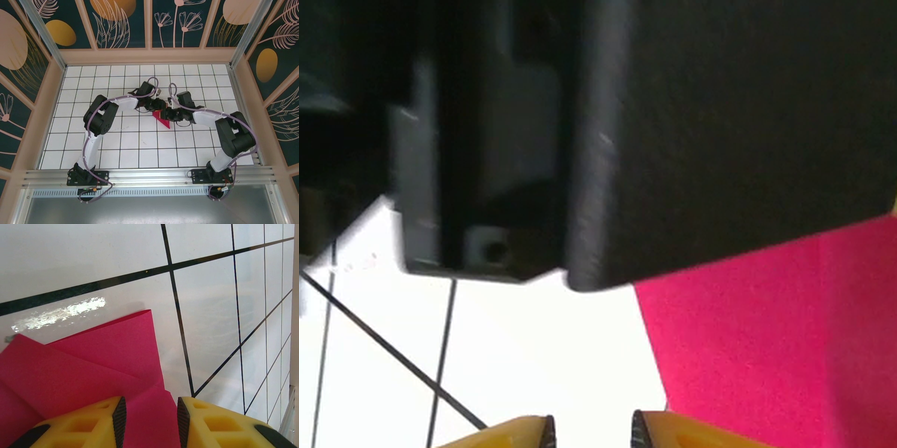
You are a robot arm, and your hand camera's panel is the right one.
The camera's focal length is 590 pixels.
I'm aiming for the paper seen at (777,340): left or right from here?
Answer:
For the paper seen at (777,340), it's right.
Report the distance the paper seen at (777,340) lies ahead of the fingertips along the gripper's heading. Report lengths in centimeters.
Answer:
3.9cm along the approach axis.
